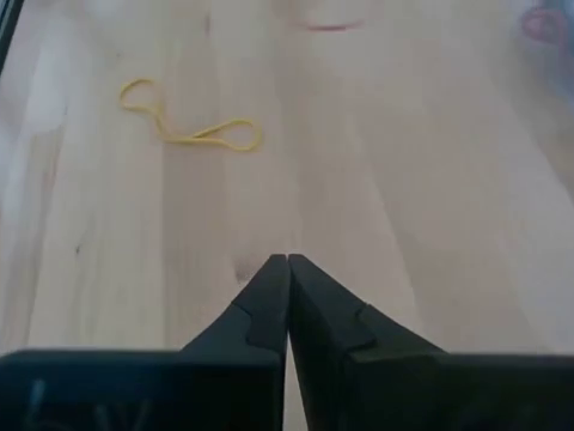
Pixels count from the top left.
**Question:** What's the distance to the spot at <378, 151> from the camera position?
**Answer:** ~25.5 cm

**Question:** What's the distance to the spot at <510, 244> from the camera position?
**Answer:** ~21.5 cm

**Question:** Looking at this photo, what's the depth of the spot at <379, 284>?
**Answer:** ~21.5 cm

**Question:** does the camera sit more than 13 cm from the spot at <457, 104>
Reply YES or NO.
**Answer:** YES

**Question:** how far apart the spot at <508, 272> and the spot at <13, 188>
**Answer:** ~34.8 cm

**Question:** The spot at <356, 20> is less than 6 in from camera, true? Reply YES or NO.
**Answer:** NO

